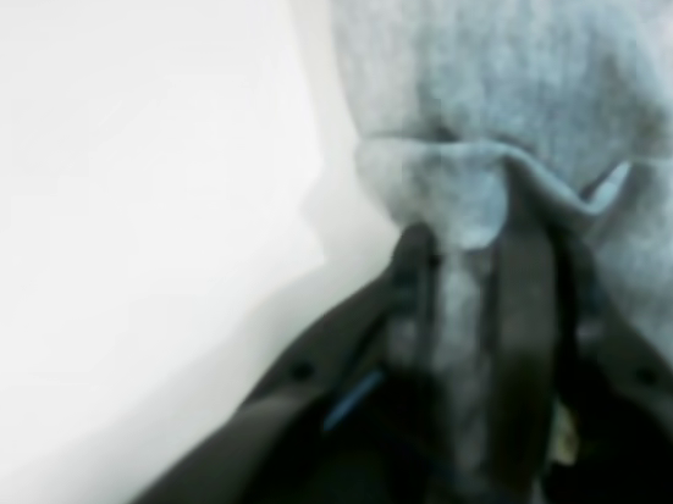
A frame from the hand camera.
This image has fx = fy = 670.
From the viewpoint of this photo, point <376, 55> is 5.0 inches away.
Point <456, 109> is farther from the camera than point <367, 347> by 1.2 inches.
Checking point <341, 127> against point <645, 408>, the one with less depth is point <645, 408>.
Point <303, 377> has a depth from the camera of 3.4 inches.
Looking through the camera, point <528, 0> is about 5.0 inches away.
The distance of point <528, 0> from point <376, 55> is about 1.3 inches.
